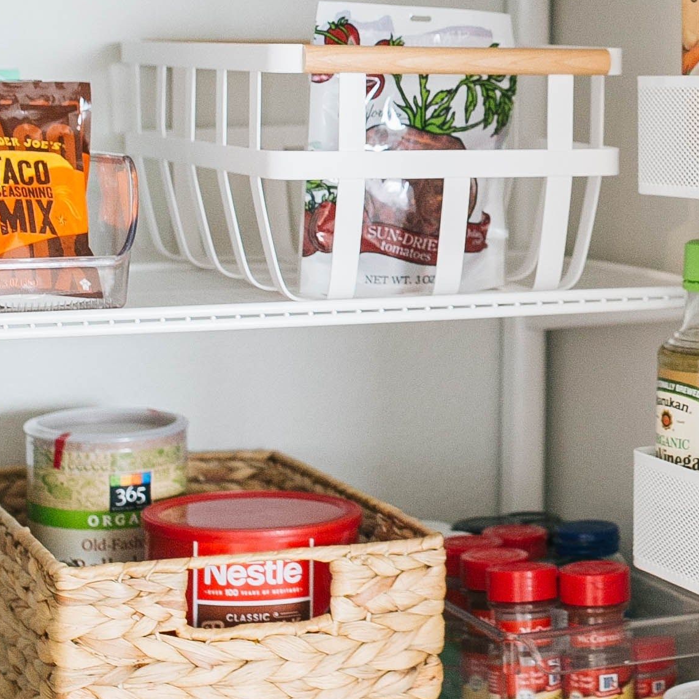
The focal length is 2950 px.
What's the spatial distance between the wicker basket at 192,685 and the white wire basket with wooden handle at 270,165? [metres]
0.27
